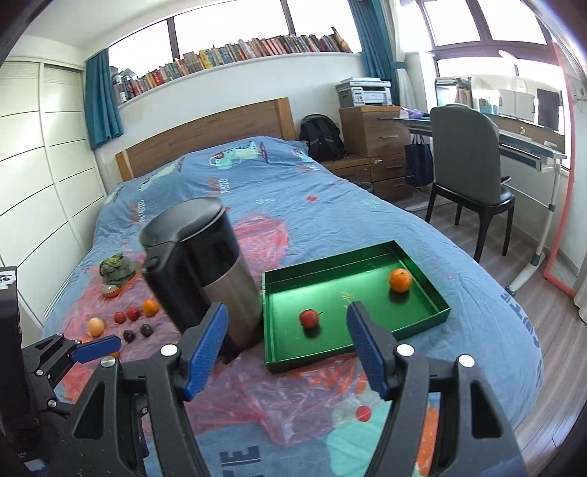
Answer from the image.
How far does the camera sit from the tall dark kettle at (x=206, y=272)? 26.9cm
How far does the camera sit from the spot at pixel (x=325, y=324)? 36.3cm
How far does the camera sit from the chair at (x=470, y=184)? 77.7cm
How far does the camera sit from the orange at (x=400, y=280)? 36.2cm
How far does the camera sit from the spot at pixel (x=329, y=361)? 28.8cm
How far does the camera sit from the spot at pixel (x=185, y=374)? 6.6cm
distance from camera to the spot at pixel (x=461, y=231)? 124.7cm
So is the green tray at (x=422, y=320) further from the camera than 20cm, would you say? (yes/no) yes
